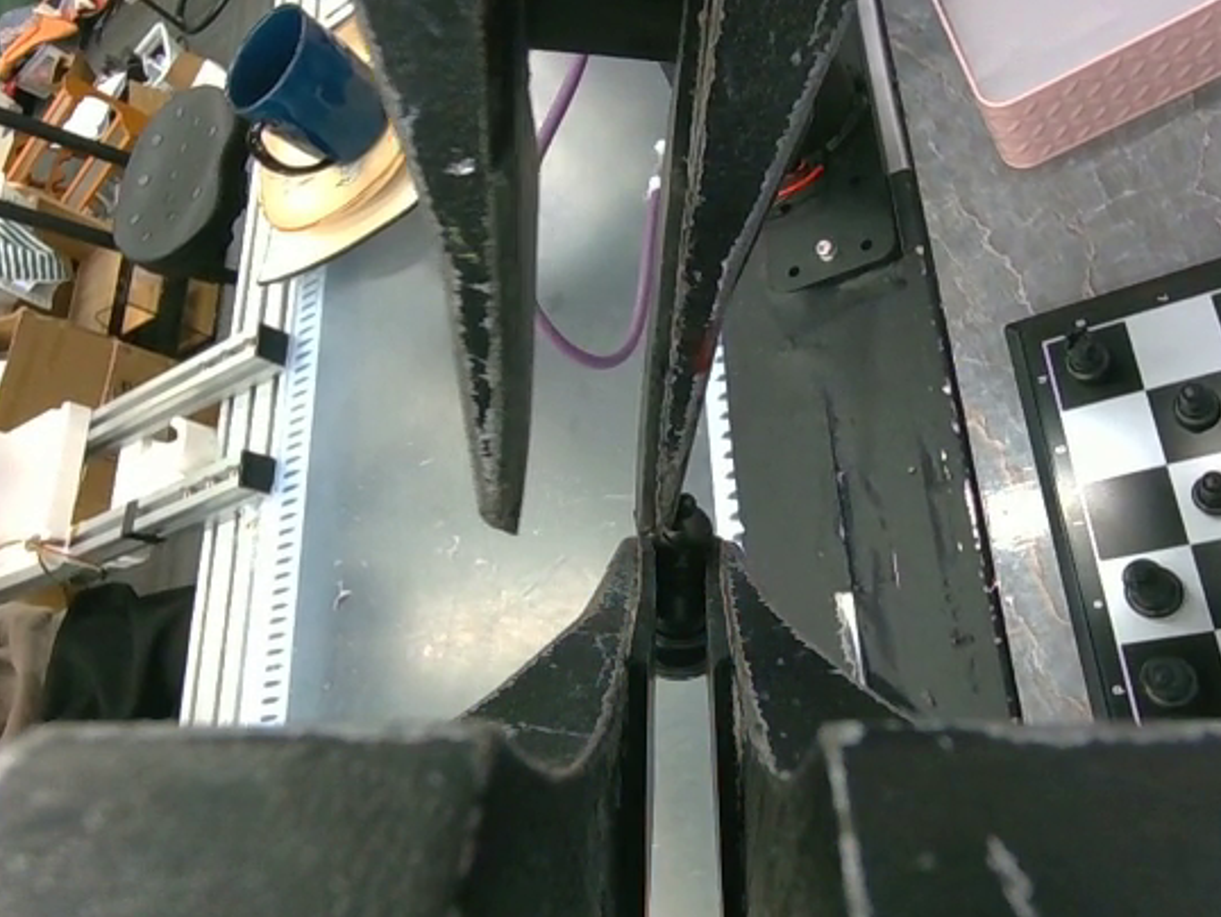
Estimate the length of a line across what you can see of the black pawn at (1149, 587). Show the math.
True size ~ 2.0 cm
Edges: (1124, 587), (1183, 587)
Size in the image = 1183 - 1124 = 59 px
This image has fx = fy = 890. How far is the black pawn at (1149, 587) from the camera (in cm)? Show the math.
Distance from the camera = focal length * true size / size in the image = 890 * 2.0 / 59 = 30.2 cm
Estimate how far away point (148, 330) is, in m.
2.324
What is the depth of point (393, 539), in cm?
57.7
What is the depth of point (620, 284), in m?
0.537
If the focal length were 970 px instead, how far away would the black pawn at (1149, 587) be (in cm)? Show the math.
Distance from the camera = focal length * true size / size in the image = 970 * 2.0 / 59 = 32.9 cm
